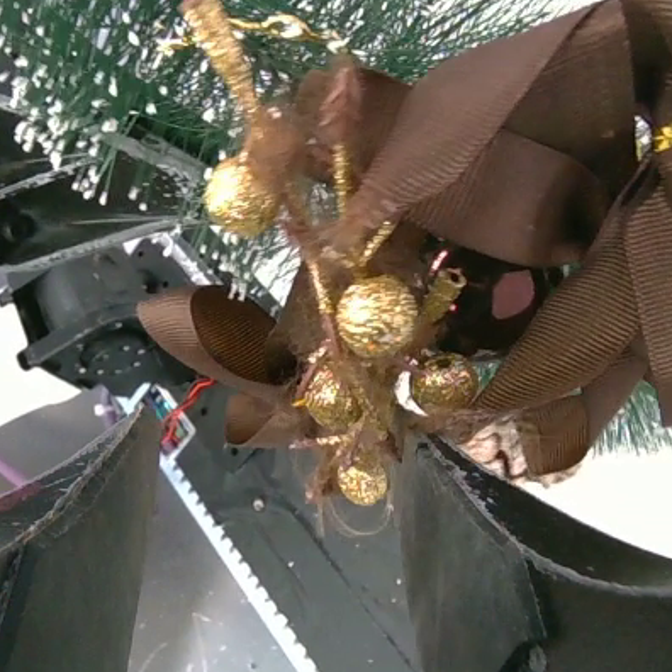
the ball at (377, 309) width, estimated:
1.4 centimeters.
